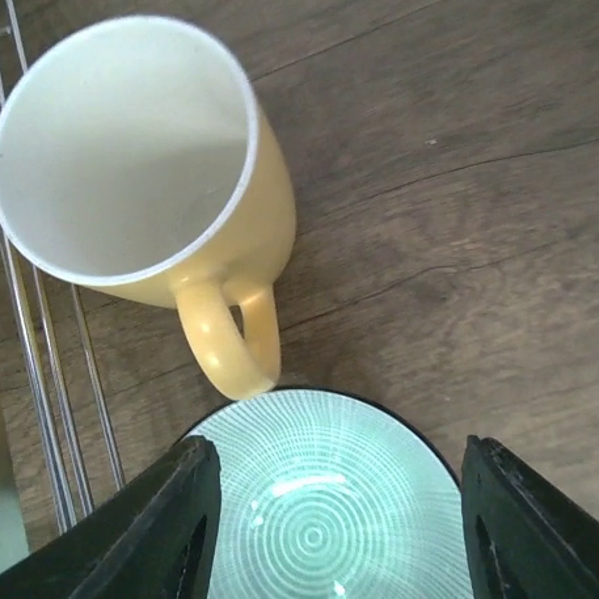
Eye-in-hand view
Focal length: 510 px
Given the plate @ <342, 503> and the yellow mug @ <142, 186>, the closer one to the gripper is the plate.
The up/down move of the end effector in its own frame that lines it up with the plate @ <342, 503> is 0.086 m down.
